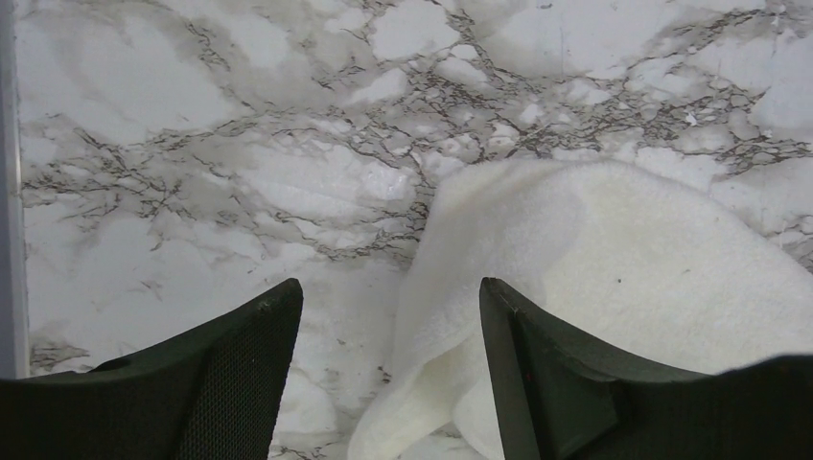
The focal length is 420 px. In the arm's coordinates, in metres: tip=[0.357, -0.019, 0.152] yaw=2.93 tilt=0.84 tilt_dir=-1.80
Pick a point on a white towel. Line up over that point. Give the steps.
White towel: at (676, 287)
Where the gripper would land: (392, 254)
Gap right in the image ≈ 0.200 m
Gap up in the image ≈ -0.023 m
Image right, in the arm's axes = (cos(yaw), sin(yaw)) = (cos(2.93), sin(2.93)) = (-0.978, 0.210)
Image up, in the arm's axes = (-sin(yaw), cos(yaw)) = (-0.210, -0.978)
Move = gap right · image right + gap up · image up = 0.200 · (-0.978, 0.210) + (-0.023) · (-0.210, -0.978) = (-0.191, 0.064) m
Target = tip + move = (0.357, -0.019) + (-0.191, 0.064) = (0.166, 0.045) m
Distance to move = √((-0.191)² + 0.064²) = 0.201 m
Lined up to begin with (within 0.02 m)? 0.201 ≥ 0.02, so no
